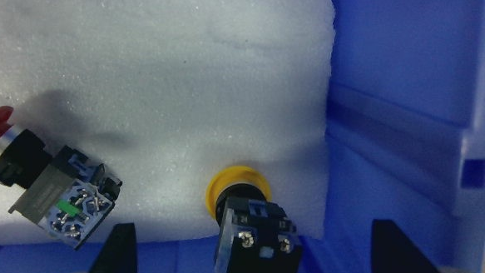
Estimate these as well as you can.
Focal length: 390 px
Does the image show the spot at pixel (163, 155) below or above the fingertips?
Above.
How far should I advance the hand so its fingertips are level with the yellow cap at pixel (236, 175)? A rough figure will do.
6 centimetres.
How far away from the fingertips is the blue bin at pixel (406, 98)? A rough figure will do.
9 centimetres.
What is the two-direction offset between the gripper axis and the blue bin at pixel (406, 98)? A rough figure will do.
Right: 7 centimetres / up: 5 centimetres.
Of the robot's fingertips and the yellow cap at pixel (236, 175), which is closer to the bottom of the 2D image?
The robot's fingertips.
